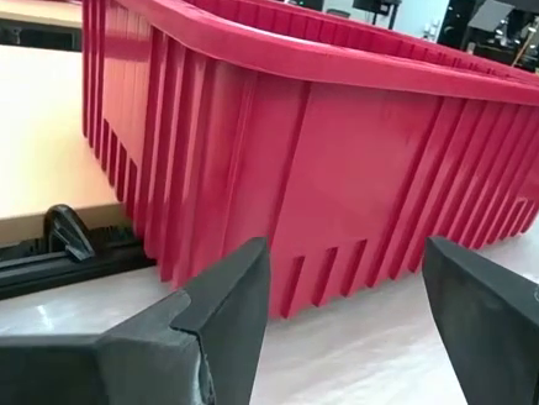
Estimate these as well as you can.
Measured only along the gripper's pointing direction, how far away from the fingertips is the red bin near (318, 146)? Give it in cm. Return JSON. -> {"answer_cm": 12.6}
